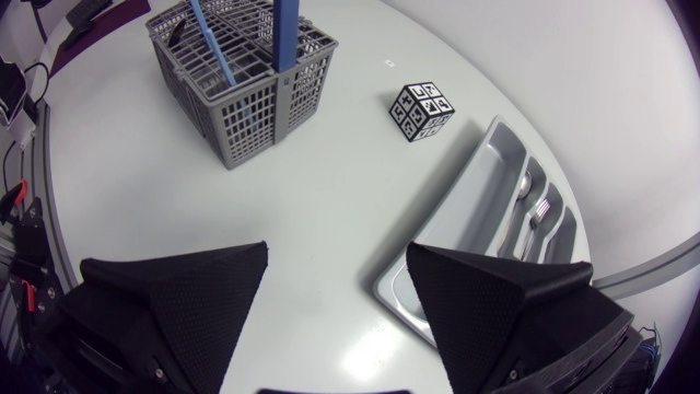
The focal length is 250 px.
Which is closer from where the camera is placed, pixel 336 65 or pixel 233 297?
pixel 233 297

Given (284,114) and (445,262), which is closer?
(445,262)

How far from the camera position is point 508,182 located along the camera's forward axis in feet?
1.087

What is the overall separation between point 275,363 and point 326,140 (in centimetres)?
27.0

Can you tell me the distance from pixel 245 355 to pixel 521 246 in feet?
1.272

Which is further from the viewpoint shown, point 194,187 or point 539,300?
point 194,187

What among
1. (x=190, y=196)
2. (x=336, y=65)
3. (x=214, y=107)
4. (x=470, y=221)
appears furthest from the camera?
(x=336, y=65)

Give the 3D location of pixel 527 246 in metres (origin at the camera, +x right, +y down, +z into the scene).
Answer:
(0.317, 0.105, 0.323)

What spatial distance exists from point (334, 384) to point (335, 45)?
0.349 meters

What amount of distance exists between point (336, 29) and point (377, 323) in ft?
1.703

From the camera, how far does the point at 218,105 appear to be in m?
0.172

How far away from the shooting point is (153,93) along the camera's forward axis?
11.34 inches

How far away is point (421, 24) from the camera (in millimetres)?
571

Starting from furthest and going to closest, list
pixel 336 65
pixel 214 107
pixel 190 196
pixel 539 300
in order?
1. pixel 336 65
2. pixel 190 196
3. pixel 214 107
4. pixel 539 300

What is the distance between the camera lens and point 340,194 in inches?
11.42

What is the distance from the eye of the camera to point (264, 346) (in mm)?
201

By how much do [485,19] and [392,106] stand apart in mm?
414

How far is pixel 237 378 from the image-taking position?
0.583 feet

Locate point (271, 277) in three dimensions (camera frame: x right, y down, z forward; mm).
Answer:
(-69, 94, 234)

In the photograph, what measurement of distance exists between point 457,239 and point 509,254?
93mm

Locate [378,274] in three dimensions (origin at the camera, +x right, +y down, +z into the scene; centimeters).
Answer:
(4.3, 9.9, 26.0)

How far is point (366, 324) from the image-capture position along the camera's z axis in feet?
0.764

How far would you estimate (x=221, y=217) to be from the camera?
0.246 m
